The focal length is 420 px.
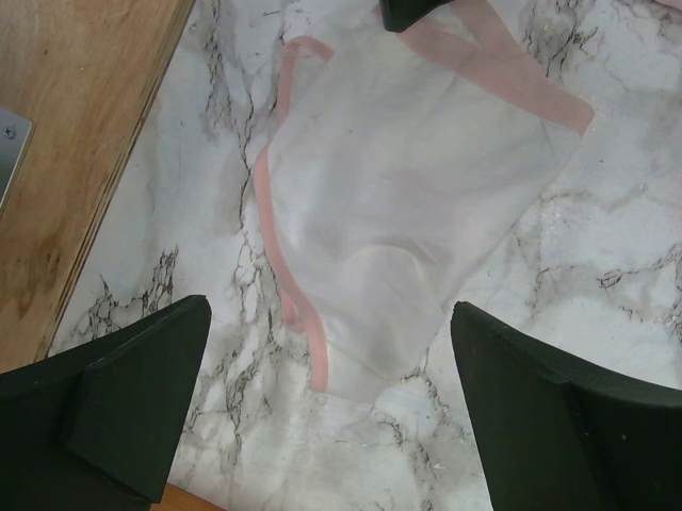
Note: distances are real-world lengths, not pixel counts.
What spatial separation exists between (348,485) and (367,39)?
0.900 feet

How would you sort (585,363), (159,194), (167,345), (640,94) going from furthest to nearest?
(159,194)
(640,94)
(167,345)
(585,363)

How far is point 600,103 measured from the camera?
9.16 inches

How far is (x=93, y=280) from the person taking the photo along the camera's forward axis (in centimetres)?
27.8

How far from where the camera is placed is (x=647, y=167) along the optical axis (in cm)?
23.0

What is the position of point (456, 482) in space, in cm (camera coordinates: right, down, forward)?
(6.8, 13.4, 25.0)

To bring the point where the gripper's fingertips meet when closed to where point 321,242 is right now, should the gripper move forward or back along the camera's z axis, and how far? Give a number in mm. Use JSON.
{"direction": "forward", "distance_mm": 108}

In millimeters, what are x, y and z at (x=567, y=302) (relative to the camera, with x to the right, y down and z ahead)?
(129, 24, 238)

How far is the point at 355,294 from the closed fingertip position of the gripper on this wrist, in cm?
10.7

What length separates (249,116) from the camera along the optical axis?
26.0cm

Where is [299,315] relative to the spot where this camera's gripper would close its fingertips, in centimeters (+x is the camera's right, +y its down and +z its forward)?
(-2.1, 1.6, 11.1)

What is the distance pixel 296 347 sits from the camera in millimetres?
261

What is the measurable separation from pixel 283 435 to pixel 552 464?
0.710 feet

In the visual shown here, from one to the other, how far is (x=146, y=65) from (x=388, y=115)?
15.3 cm

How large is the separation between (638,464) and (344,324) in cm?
20.5

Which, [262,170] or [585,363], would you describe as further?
[262,170]

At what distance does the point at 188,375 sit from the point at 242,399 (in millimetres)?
149

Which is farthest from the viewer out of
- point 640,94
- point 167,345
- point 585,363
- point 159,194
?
point 159,194

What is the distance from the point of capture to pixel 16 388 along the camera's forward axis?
7.0cm

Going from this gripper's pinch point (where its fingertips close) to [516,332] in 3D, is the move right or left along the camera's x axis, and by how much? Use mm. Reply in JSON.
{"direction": "right", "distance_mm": 52}

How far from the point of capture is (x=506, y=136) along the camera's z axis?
9.45 inches

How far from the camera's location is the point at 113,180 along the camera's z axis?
0.268m

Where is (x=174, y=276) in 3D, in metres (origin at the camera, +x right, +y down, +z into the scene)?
(-0.110, 0.010, 0.271)

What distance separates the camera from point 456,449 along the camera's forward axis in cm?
25.0

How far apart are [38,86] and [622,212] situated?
36.5 centimetres

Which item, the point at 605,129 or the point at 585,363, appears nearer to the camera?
the point at 585,363

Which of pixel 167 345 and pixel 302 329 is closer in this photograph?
pixel 167 345
